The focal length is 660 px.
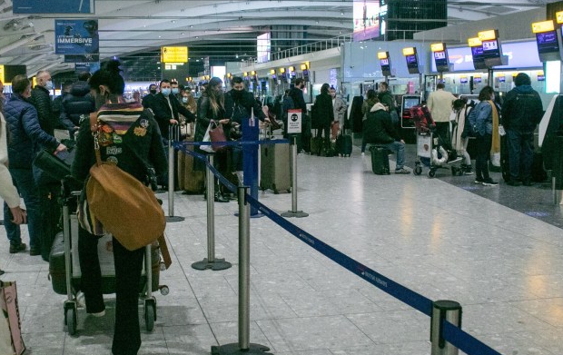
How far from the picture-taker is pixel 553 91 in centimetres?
2040

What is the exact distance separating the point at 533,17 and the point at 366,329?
2067 cm

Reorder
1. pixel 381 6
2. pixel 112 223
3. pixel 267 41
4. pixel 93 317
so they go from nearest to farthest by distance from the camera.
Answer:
1. pixel 112 223
2. pixel 93 317
3. pixel 381 6
4. pixel 267 41

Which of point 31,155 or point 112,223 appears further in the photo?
point 31,155

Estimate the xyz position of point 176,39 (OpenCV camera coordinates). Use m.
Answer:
(-9.77, -12.87, 59.98)

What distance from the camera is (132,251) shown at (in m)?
3.62

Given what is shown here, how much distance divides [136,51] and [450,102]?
6018cm

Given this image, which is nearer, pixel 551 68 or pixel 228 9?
pixel 551 68

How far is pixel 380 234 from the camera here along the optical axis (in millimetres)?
7325

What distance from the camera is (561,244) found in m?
6.93

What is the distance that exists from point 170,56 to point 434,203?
31.0 meters

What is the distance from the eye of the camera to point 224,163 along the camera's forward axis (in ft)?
30.8

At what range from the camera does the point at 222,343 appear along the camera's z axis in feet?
13.5

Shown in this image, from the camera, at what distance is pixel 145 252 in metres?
4.25

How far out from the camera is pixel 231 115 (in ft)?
30.9

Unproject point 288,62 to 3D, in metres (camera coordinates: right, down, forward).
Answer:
(0.46, -8.01, 45.32)

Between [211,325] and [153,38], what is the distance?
56.9 m

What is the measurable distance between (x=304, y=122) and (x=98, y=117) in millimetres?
13617

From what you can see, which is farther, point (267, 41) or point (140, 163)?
point (267, 41)

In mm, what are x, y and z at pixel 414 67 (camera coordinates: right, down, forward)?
(5144, -4282, 25818)

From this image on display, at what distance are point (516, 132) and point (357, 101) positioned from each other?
7242 millimetres

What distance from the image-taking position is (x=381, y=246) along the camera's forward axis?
22.2ft

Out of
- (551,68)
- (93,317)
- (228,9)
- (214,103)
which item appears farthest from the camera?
(228,9)
